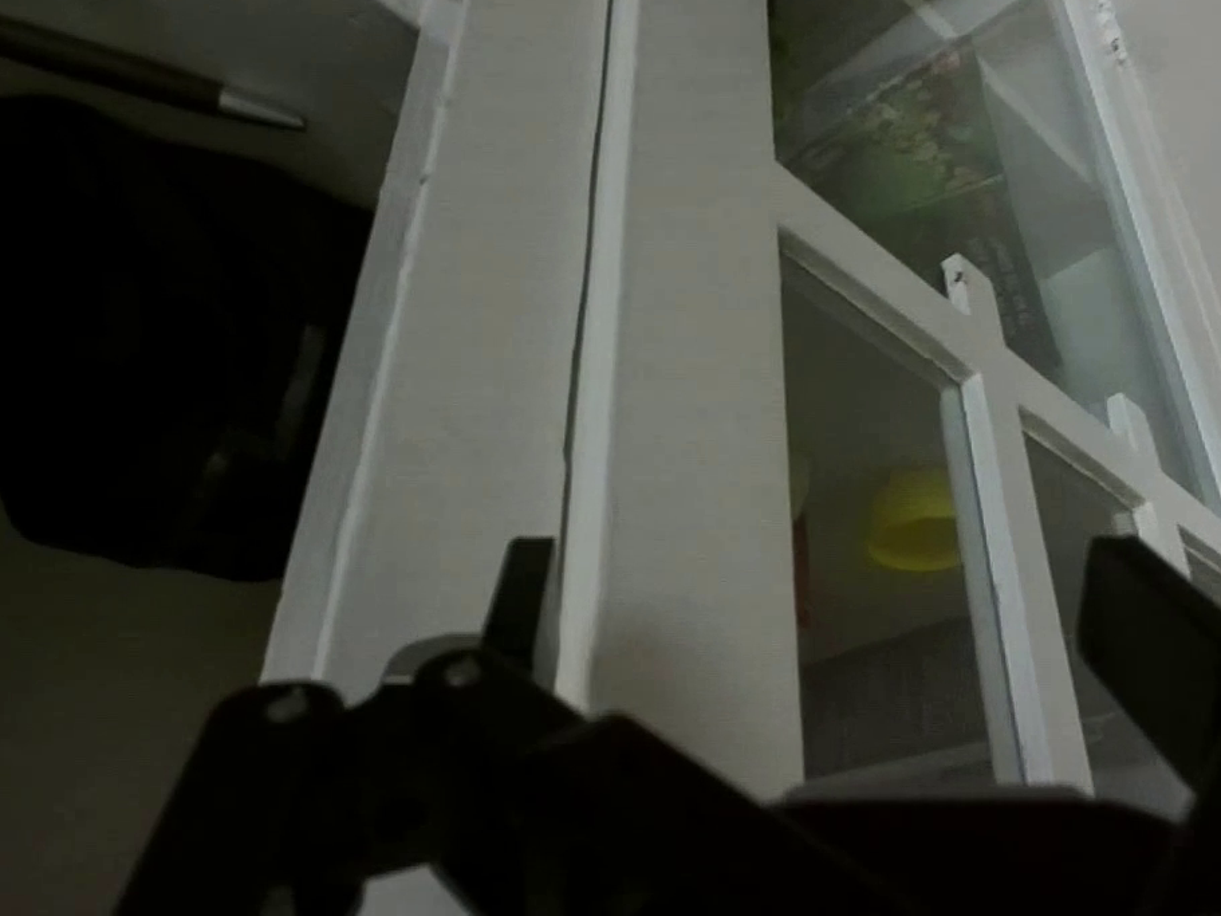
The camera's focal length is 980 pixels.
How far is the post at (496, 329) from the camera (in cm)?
21.2
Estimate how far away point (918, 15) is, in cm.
57.3
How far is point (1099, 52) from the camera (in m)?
0.771
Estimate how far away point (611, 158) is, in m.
0.252
